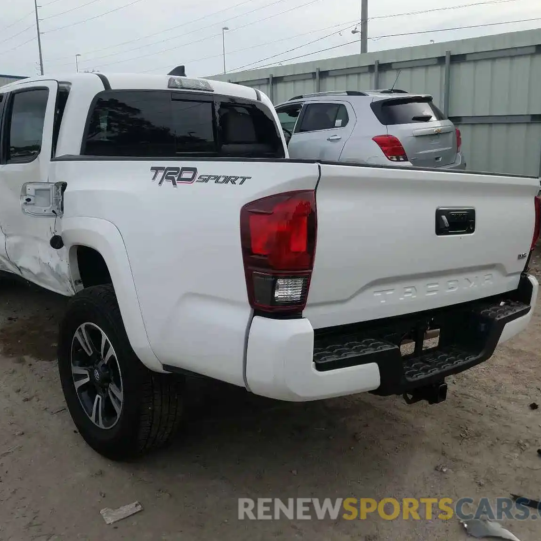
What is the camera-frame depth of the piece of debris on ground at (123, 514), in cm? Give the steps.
Edges: (102, 518), (142, 505)
Physical span across the line of sight ≈ 19.1 cm
Span in the image = √((142 − 102)² + (518 − 505)²) = 42 px
Focal length ≈ 600 px
Depth = focal length × physical span / span in the image = 600 × 19.1 / 42 = 272.9 cm
